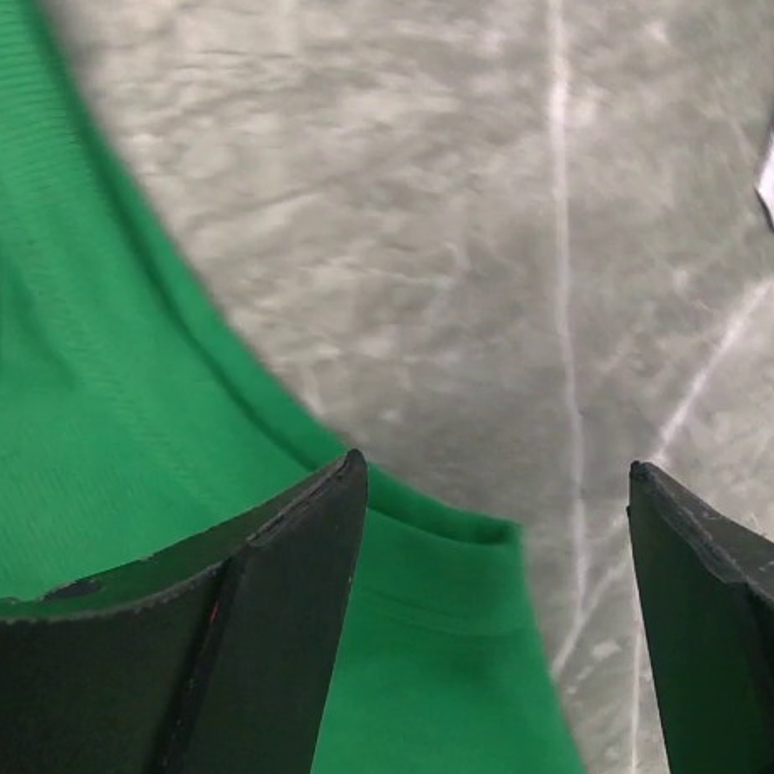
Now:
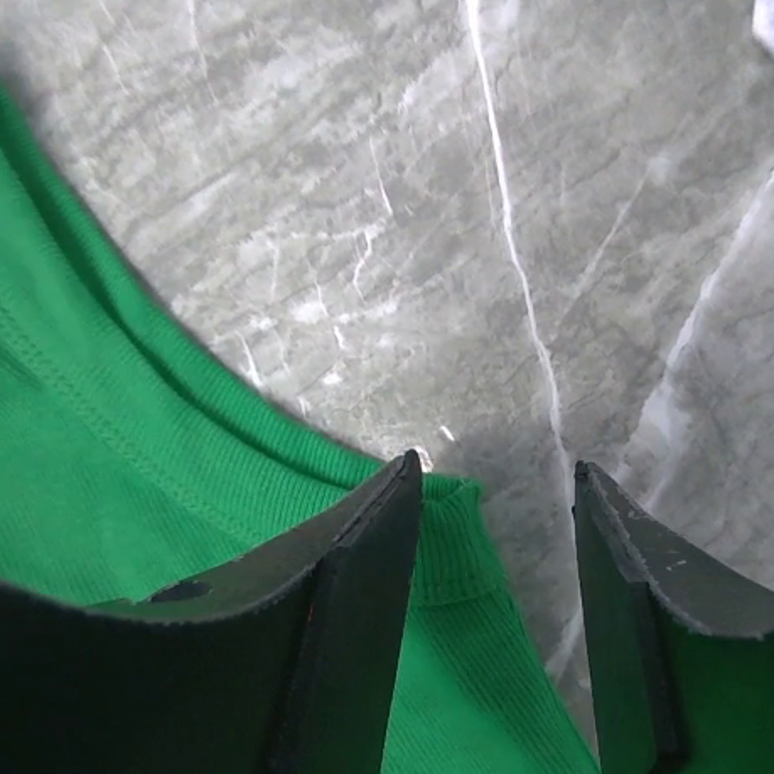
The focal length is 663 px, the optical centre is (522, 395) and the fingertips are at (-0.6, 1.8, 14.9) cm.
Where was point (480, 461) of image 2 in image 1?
[513, 504]
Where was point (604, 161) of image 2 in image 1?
[642, 264]
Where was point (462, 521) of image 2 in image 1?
[504, 563]
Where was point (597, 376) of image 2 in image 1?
[613, 442]
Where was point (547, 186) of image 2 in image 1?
[597, 275]
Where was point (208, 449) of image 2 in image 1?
[268, 472]
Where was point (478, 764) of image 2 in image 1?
[494, 771]
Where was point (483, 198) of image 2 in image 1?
[545, 273]
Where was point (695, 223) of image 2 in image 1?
[697, 329]
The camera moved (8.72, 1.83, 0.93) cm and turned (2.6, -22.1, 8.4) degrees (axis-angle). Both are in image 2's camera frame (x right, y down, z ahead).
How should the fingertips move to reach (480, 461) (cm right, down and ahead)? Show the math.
Same point in image 1: (513, 504)
Lens distortion: small
Without the rotation = (513, 504) rotated by (-2.6, 22.1, -8.4) degrees = (802, 525)
Disparity in x = 802 - 480 = 322 px
Pixels from centre = 802 - 522 = 280 px
Depth = (focal length * move right - pixels from centre * move ahead) / disparity = (663 * 8.72 - 280 * 0.93) / 322 = (5781.36 - 260.4) / 322 = 5520.96 / 322 = 17.1 cm
Right of the camera = (x - centre x) * depth / focal length = (480 - 522) * 17.1 / 663 = -1.1 cm
Down from the camera = (y - centre y) * depth / focal length = (461 - 395) * 17.1 / 663 = 1.7 cm
From the fingertips = (right, down, depth) - fingertips = (-1.1, 1.7, 17.1) - (-0.6, 1.8, 14.9) = (-0.5, -0.1, 2.2) cm
Between the fingers? maybe
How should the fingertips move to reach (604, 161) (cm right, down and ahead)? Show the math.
Same point in image 1: (642, 264)
Lens distortion: small
Without the rotation = (642, 264) rotated by (-2.6, 22.1, -8.4) degrees = (915, 238)
Disparity in x = 915 - 604 = 311 px
Pixels from centre = 915 - 522 = 393 px
Depth = (focal length * move right - pixels from centre * move ahead) / disparity = (663 * 8.72 - 393 * 0.93) / 311 = (5781.36 - 365.49) / 311 = 5415.87 / 311 = 17.4 cm
Right of the camera = (x - centre x) * depth / focal length = (604 - 522) * 17.4 / 663 = 2.2 cm
Down from the camera = (y - centre y) * depth / focal length = (161 - 395) * 17.4 / 663 = -6.1 cm
From the fingertips = (right, down, depth) - fingertips = (2.2, -6.1, 17.4) - (-0.6, 1.8, 14.9) = (2.8, -7.9, 2.5) cm
Between the fingers? no
